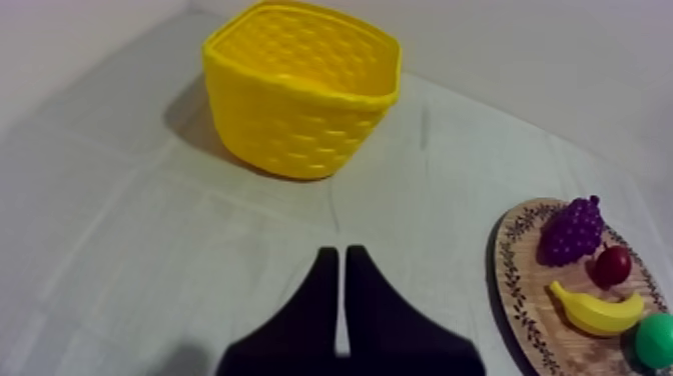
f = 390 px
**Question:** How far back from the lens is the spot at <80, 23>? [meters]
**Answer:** 0.399 meters.

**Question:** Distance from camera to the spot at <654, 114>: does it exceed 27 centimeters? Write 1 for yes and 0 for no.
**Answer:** 1

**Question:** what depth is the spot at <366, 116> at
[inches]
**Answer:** 13.3 inches.

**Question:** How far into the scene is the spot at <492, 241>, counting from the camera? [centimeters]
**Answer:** 41.2 centimeters.

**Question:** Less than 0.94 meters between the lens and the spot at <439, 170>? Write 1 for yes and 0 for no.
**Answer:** 1

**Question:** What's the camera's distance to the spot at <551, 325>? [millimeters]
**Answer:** 337 millimeters.

